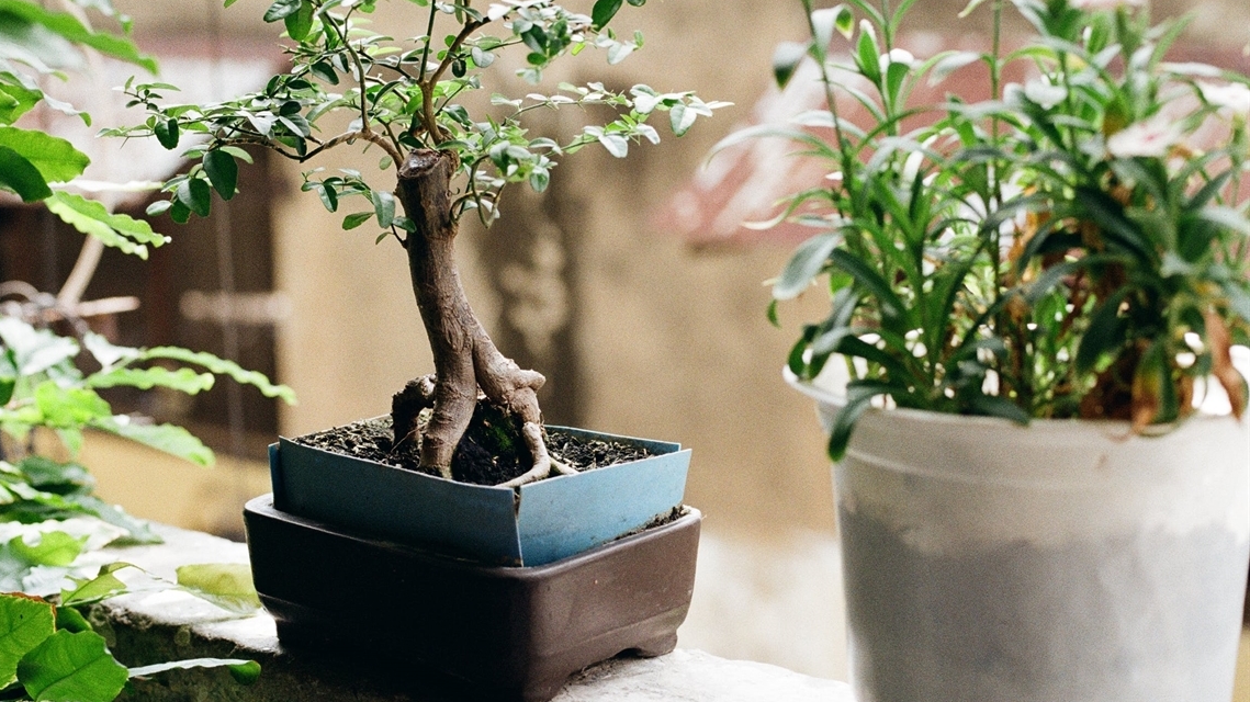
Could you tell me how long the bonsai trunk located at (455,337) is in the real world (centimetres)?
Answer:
15.8
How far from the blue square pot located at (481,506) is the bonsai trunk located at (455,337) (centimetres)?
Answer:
8.8
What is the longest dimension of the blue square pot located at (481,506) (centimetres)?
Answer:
18.0
